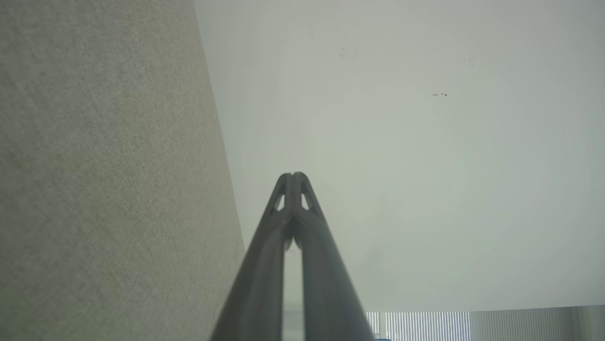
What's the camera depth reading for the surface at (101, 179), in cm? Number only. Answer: 15.9
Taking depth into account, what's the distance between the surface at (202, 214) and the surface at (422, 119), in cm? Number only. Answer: 57.0
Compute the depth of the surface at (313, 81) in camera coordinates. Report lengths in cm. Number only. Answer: 55.7
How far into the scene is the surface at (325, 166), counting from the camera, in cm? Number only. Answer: 69.4
